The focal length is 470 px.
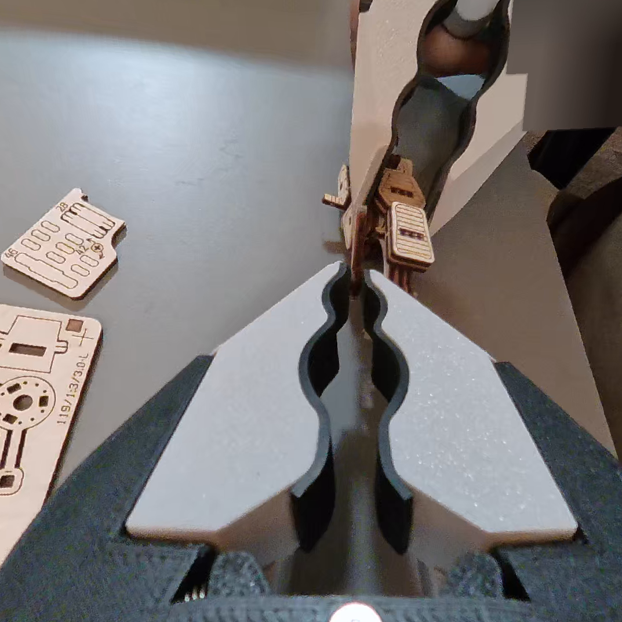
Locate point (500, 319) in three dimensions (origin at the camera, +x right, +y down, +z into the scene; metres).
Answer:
(0.085, 0.004, 0.201)

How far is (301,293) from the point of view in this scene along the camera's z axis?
0.119 m

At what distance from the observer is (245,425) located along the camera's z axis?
0.269 feet

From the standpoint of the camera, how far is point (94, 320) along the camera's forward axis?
6.39 inches

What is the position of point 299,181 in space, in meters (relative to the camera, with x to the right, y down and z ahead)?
(-0.004, -0.058, 0.212)

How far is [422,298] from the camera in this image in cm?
19.7

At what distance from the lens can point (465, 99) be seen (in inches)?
10.52

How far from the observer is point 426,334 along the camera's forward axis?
10.1 centimetres

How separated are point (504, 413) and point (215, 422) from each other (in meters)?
0.051

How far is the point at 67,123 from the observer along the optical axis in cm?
19.8

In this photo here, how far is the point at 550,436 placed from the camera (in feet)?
0.244

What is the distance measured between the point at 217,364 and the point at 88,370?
0.078m

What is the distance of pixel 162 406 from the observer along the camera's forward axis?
8.8cm

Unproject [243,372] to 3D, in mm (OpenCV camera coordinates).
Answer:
(-13, 12, 94)
